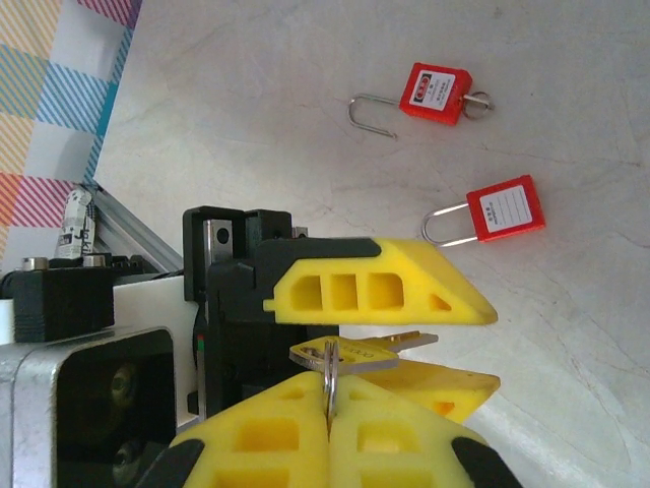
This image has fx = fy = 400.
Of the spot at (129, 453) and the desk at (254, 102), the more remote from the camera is the desk at (254, 102).
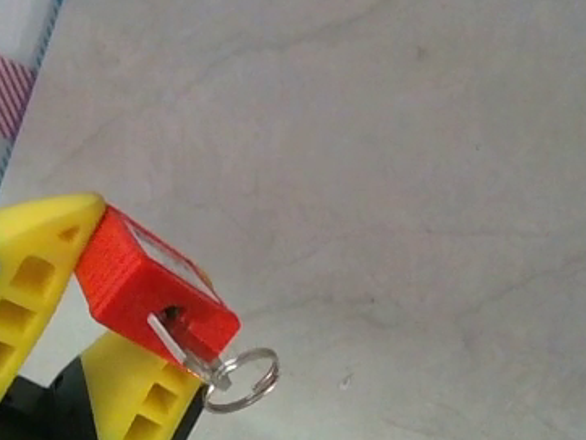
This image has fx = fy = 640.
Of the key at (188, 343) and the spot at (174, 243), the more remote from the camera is the spot at (174, 243).
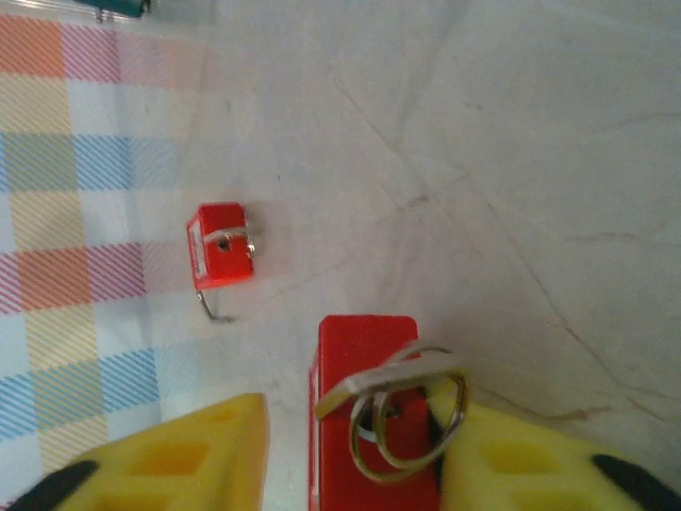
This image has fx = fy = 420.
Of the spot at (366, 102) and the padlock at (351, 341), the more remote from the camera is the spot at (366, 102).
